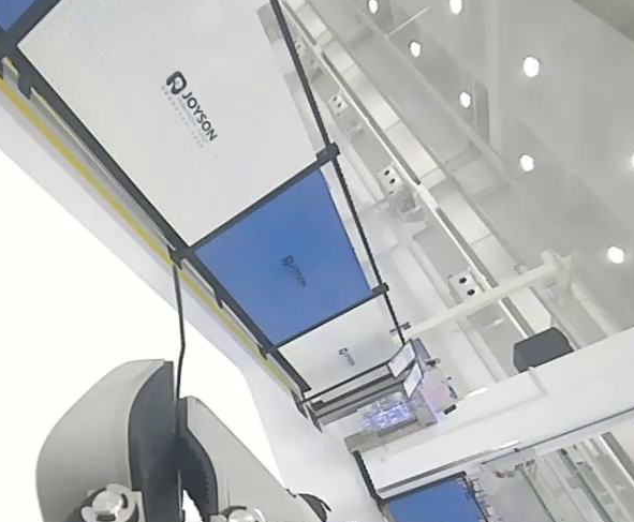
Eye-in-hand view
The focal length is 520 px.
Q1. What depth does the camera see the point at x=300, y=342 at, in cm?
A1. 388cm

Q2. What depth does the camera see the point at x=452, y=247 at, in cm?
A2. 593cm

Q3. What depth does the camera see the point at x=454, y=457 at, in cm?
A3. 448cm

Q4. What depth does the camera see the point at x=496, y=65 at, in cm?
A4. 558cm

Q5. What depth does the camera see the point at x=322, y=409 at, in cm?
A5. 431cm

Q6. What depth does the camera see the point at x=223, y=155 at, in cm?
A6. 246cm

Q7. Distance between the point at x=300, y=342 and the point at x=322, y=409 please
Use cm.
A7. 82cm

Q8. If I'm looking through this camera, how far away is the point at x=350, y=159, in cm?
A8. 622cm

